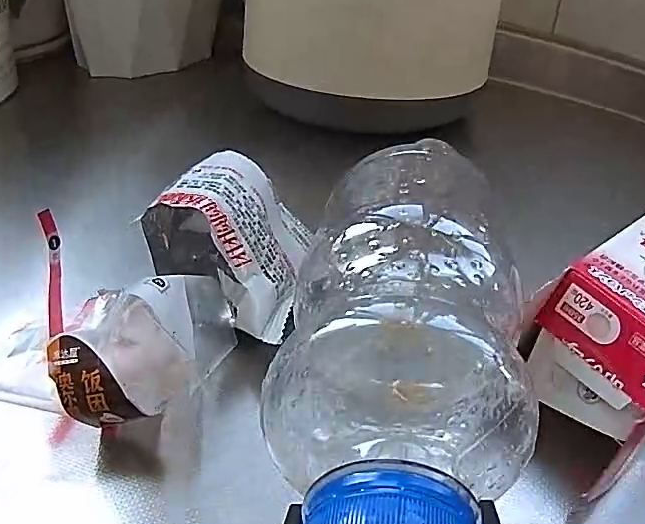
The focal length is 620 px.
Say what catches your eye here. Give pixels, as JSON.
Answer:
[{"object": "clear plastic bottle", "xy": [404, 324]}]

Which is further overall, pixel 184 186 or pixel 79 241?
pixel 79 241

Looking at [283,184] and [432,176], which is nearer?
[432,176]

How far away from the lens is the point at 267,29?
15.22 inches

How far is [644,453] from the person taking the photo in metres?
0.215

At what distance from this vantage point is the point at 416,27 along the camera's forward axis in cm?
35.7

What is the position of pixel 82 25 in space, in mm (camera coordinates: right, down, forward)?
(-207, -208, 472)

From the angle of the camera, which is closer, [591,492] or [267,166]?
[591,492]

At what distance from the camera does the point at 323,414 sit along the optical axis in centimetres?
11.0

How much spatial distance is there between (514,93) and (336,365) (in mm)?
468

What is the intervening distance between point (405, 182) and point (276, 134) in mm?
259

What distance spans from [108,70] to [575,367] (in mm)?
452

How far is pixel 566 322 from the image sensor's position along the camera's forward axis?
8.22 inches

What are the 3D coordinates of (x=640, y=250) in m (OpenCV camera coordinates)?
(0.123, -0.008, 0.218)

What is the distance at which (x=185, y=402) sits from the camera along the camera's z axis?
228 mm

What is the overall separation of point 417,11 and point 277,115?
5.21 inches

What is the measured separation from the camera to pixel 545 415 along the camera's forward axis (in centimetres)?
23.0

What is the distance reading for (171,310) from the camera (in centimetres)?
20.2
